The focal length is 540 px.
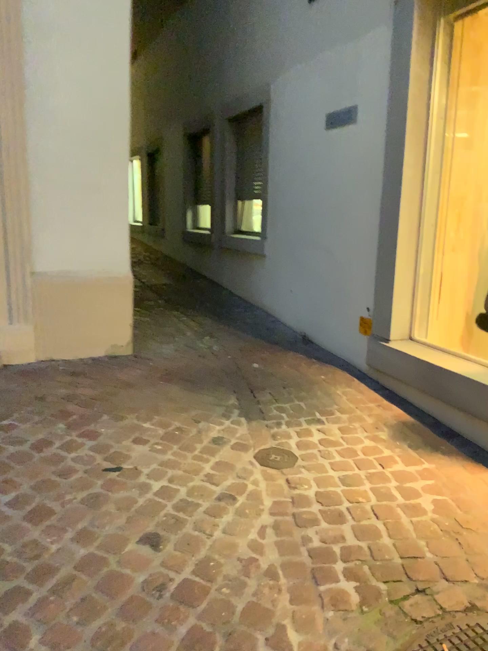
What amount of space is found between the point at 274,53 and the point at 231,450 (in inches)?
136

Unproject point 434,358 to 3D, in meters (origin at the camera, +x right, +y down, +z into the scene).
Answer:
(1.03, 0.22, 2.88)

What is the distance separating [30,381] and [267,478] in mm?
1467

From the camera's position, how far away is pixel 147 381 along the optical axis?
3137 millimetres

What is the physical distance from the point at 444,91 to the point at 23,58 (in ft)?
7.84

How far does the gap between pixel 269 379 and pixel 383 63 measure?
1995 millimetres

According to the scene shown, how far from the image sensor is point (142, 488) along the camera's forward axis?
208 cm

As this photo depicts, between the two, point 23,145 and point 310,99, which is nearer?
point 23,145

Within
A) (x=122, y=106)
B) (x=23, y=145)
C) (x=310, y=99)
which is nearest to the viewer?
(x=23, y=145)

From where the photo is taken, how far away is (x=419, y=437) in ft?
8.69

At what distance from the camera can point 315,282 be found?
4.08 meters

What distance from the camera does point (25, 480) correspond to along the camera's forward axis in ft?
6.66

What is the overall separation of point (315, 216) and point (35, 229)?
1965mm

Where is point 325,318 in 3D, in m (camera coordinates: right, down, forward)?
(0.61, 0.00, 3.97)

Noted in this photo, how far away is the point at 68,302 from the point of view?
333cm

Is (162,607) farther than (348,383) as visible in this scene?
No

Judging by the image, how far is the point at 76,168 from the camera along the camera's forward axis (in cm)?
323

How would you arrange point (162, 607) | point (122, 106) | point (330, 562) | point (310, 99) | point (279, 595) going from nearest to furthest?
point (162, 607) < point (279, 595) < point (330, 562) < point (122, 106) < point (310, 99)

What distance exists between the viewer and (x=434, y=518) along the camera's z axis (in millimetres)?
2023

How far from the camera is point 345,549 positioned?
1848 millimetres

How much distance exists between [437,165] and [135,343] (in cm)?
232

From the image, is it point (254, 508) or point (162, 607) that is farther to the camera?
point (254, 508)

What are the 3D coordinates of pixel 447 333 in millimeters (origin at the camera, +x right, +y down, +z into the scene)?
(1292, 94, 3396)
